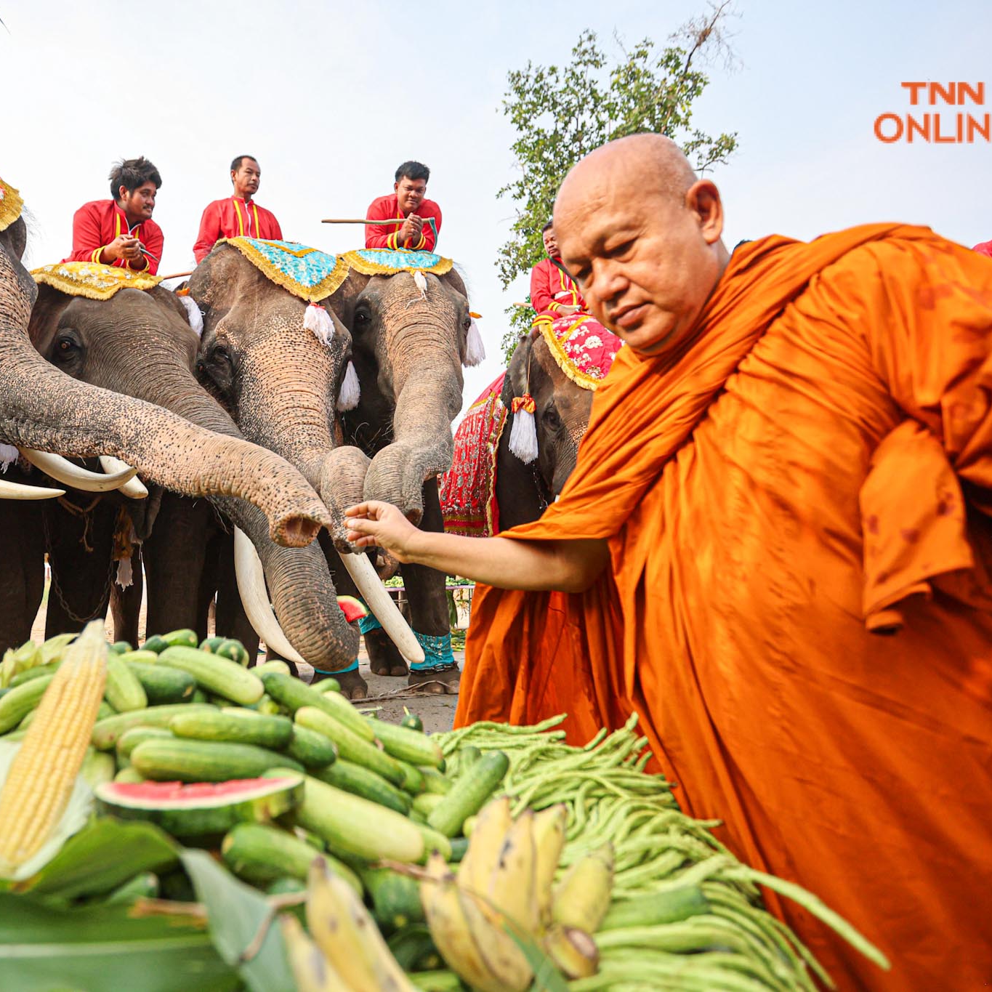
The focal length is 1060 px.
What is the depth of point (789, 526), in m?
1.145
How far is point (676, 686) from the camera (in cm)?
127.1
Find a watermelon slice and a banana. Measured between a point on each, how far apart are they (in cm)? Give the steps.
Watermelon slice: at (200, 804), depth: about 84.3 cm
Banana: at (548, 854), depth: about 93.8 cm
Offset in the image plane: about 30.4 cm
Depth offset = 93.8 - 84.3 = 9.5 cm
Straight-line distance = sqrt(offset in the image plane^2 + depth offset^2) = sqrt(30.4^2 + 9.5^2) = 31.8 cm
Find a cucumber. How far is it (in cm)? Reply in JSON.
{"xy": [204, 760], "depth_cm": 89.4}
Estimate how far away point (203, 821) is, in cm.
84.3
